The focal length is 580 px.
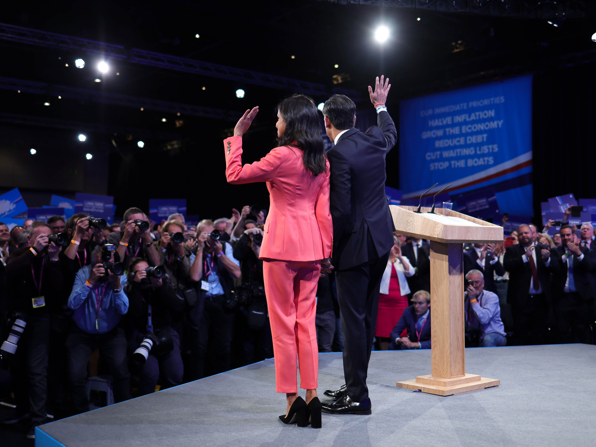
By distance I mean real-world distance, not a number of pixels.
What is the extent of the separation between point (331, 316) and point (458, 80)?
617 cm

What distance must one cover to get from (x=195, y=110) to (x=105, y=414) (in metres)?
11.1

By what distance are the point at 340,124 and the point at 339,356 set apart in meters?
1.90

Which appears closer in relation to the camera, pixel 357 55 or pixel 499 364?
pixel 499 364

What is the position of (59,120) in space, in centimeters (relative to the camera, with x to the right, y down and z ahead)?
(-593, -258, 1451)

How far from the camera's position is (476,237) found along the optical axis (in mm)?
2845

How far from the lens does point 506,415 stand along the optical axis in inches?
93.2

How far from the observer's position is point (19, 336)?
12.3 feet

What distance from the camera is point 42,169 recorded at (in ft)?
54.2

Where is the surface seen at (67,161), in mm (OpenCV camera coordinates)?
(-6692, -1798, 16881)

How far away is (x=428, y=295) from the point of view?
498 centimetres

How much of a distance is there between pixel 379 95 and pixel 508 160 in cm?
691

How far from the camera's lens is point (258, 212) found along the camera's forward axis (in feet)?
15.0

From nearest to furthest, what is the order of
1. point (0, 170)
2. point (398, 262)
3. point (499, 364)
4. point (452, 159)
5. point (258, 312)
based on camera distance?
point (499, 364) < point (258, 312) < point (398, 262) < point (452, 159) < point (0, 170)

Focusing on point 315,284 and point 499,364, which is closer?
point 315,284

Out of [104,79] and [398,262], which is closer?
[398,262]

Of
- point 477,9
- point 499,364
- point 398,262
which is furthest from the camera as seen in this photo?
point 477,9

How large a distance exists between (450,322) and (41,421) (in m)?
2.69

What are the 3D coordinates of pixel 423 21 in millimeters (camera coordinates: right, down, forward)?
(1846, -2985, 8458)

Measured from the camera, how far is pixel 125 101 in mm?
12302

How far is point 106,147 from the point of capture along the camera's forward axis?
1707 centimetres

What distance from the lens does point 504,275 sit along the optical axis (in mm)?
6436

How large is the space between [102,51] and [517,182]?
274 inches
